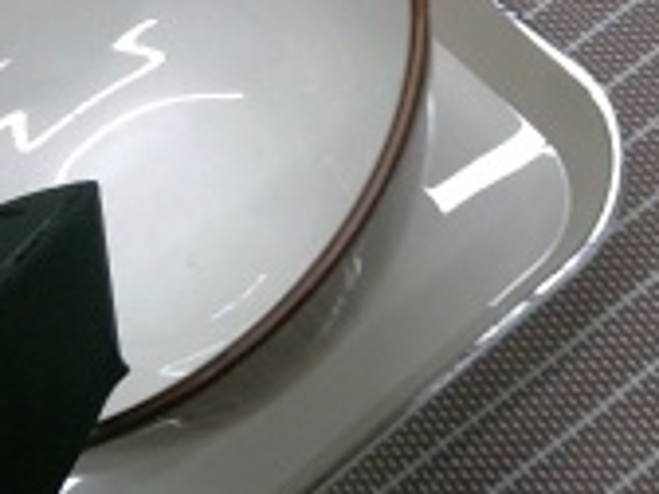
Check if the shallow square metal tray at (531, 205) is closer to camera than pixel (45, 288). No
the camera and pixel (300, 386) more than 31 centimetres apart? No
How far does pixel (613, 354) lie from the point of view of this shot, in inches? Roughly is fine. 6 inches
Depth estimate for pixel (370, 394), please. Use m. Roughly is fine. 0.16 metres
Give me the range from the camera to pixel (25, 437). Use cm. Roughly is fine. 8 centimetres
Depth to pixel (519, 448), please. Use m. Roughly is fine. 0.16 metres
